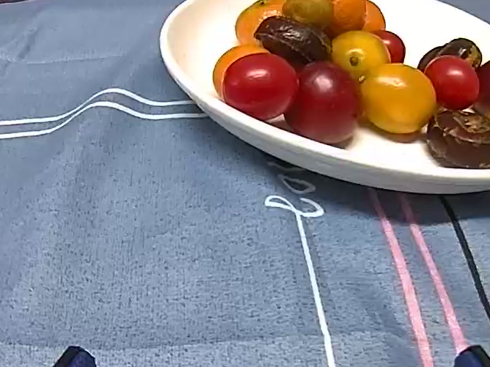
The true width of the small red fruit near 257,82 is 3.1cm.
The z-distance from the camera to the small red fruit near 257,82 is 17.9cm.
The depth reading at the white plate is 26.9cm.
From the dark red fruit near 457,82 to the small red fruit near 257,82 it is 10.8cm.
